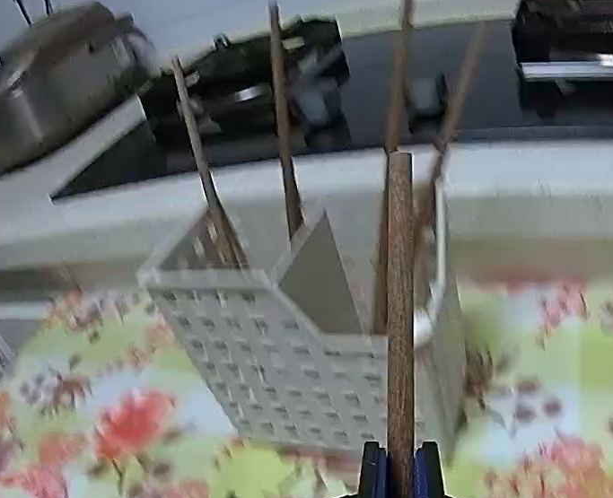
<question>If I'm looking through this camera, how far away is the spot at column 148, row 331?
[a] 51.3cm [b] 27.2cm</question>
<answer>a</answer>
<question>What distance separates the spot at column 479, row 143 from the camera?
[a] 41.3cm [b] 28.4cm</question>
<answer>a</answer>
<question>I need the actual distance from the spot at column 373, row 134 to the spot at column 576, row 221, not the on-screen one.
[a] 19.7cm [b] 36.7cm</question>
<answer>a</answer>
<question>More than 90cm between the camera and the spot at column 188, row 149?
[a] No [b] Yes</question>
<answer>a</answer>
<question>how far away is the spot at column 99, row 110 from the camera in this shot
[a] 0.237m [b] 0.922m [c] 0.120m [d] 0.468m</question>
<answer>b</answer>
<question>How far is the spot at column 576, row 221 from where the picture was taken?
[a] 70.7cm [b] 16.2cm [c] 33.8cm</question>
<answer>c</answer>
